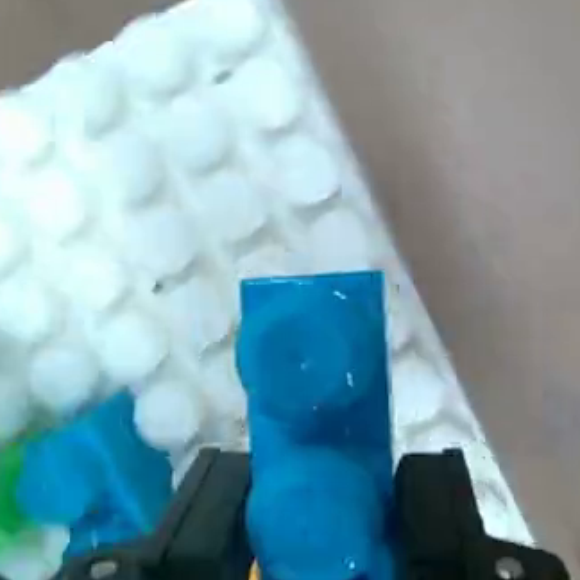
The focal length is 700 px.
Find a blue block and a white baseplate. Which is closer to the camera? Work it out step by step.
Blue block: at (93, 478), depth ≈ 24.7 cm
White baseplate: at (51, 255), depth ≈ 27.8 cm
Depths: 24.7 < 27.8
Closer to the camera: blue block
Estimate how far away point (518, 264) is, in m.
0.30
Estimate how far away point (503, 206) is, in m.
0.29
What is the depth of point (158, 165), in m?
0.27
